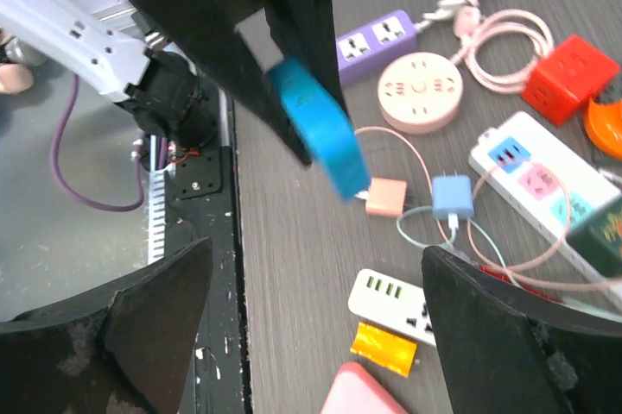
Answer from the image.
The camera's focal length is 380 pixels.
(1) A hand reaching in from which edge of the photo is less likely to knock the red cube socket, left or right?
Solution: left
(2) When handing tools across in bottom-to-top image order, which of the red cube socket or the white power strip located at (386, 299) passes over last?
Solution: the red cube socket
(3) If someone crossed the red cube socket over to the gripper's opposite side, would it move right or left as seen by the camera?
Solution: left
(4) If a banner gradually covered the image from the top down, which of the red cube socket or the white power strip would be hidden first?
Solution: the red cube socket
